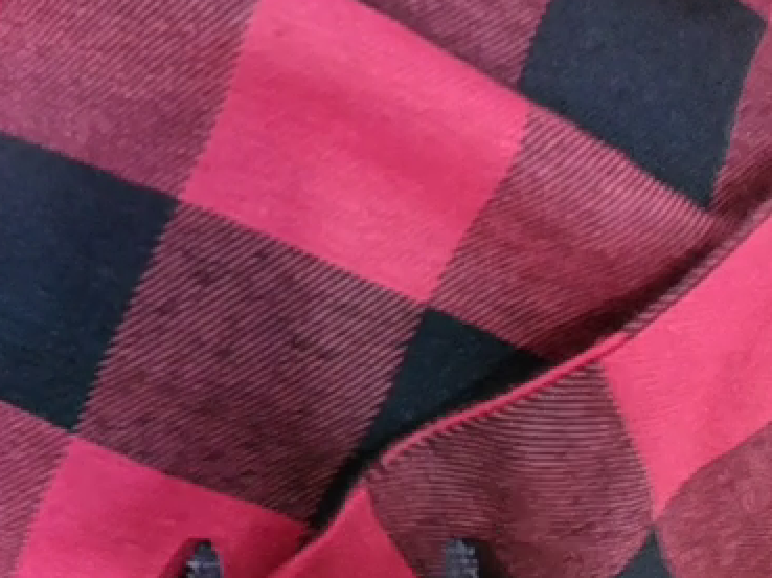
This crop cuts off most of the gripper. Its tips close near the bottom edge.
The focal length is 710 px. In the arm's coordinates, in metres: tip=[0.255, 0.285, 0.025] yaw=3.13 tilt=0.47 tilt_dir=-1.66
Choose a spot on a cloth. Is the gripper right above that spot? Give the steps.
Cloth: at (327, 137)
Where the gripper would land: (332, 567)
Gap right in the picture: about 0.000 m
Gap up in the picture: about 0.062 m
Picture right, in the arm's axes = (cos(yaw), sin(yaw)) = (cos(3.13), sin(3.13)) = (-1.000, 0.012)
Picture up, in the arm's axes = (-sin(yaw), cos(yaw)) = (-0.012, -1.000)
Move = gap right * picture right + gap up * picture up = 0.000 * (-1.000, 0.012) + 0.062 * (-0.012, -1.000) = (-0.001, -0.062) m
New position = tip + move = (0.255, 0.285) + (-0.001, -0.062) = (0.254, 0.223) m
Length of the move = sqrt((-0.001)^2 + (-0.062)^2) = 0.062 m
Lined up (within 0.02 m)? 0.062 >= 0.02, so no
